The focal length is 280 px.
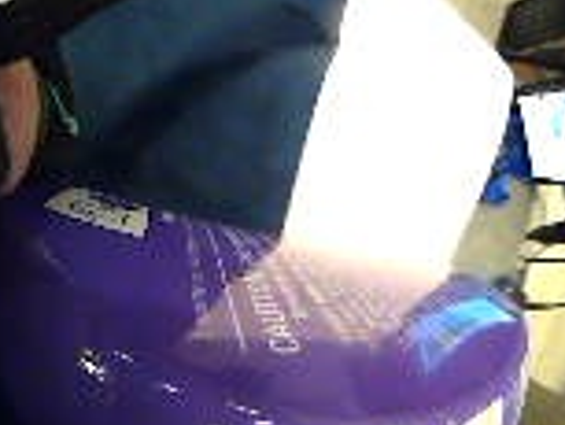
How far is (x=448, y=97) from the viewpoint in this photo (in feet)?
0.741

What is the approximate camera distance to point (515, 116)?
0.802 ft

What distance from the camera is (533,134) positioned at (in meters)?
0.233

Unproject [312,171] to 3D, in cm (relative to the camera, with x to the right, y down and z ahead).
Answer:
(2.2, -3.1, 21.7)

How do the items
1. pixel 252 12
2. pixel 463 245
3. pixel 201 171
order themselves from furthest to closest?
pixel 463 245, pixel 201 171, pixel 252 12

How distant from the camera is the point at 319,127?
210mm

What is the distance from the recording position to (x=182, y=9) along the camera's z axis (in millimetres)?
123

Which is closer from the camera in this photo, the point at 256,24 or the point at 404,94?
the point at 256,24

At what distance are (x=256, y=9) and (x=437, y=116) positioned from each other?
192 millimetres

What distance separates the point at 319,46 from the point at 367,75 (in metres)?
0.054

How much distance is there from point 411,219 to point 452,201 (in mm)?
53

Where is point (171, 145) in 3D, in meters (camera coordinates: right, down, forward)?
(-0.076, -0.041, 0.186)

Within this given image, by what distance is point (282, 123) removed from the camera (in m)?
0.193

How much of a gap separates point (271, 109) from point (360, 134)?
78 millimetres

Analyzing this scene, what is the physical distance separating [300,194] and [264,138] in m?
0.052

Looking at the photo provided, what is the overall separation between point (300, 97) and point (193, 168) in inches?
3.49

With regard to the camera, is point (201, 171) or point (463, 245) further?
point (463, 245)

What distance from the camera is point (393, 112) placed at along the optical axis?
0.219m

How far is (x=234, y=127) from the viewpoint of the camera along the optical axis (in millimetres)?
189

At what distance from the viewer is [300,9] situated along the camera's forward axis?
15.2cm

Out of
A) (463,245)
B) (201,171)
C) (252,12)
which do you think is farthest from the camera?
(463,245)

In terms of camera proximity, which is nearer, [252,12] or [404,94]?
[252,12]

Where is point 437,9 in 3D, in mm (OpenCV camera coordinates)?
(149, -210, 206)
